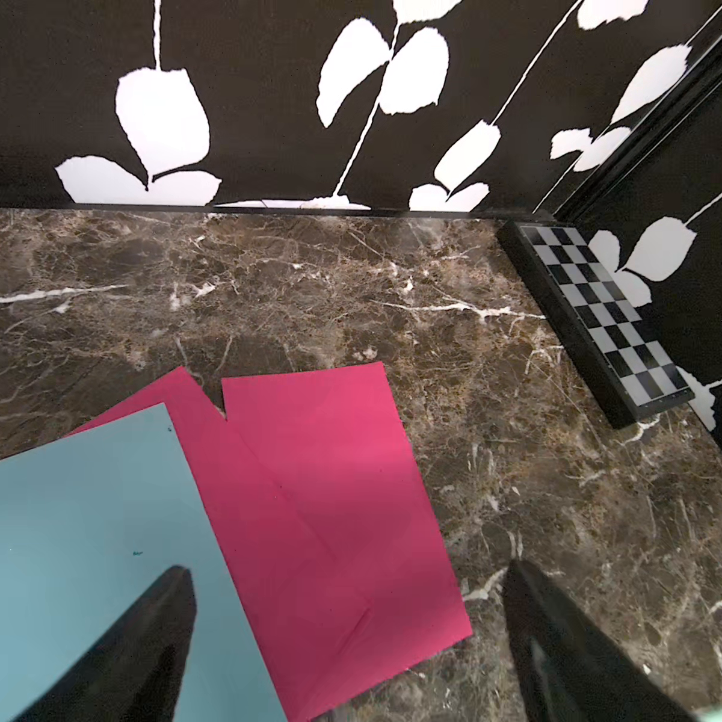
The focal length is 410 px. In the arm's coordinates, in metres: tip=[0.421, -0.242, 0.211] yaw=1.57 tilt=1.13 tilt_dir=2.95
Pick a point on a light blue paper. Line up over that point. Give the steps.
Light blue paper: pixel (15, 570)
Where the gripper would land: (227, 632)
Offset right in the picture ≈ -0.117 m
Offset up in the picture ≈ 0.025 m
Picture right, in the arm's axes = (cos(yaw), sin(yaw)) = (cos(1.57), sin(1.57)) = (0.001, 1.000)
Picture up, in the arm's axes = (-sin(yaw), cos(yaw)) = (-1.000, 0.001)
Move = offset right × picture right + offset up × picture up = -0.117 × (0.001, 1.000) + 0.025 × (-1.000, 0.001) = (-0.025, -0.117) m
Target = tip + move = (0.421, -0.242) + (-0.025, -0.117) = (0.396, -0.359) m
Distance to move = √((-0.025)² + (-0.117)²) = 0.120 m
Already lined up (within 0.02 m)? 0.120 ≥ 0.02, so no
